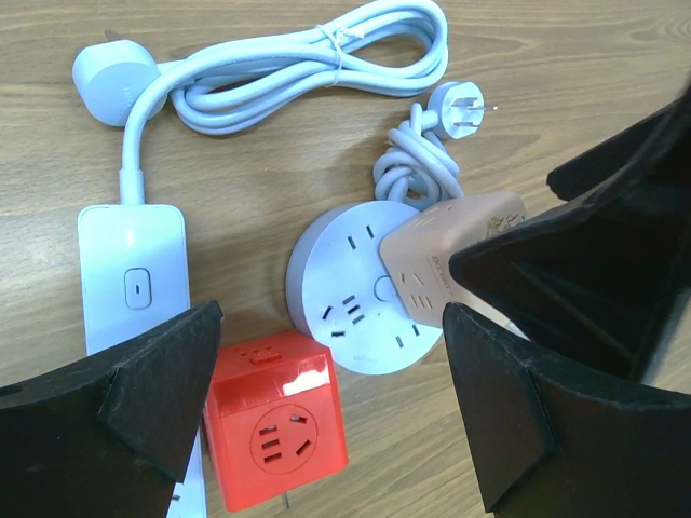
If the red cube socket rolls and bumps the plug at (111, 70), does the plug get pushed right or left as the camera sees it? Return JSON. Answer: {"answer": "left"}
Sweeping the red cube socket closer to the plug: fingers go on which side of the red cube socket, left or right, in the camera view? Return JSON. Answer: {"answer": "right"}
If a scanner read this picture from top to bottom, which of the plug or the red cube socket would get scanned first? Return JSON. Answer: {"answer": "the plug"}
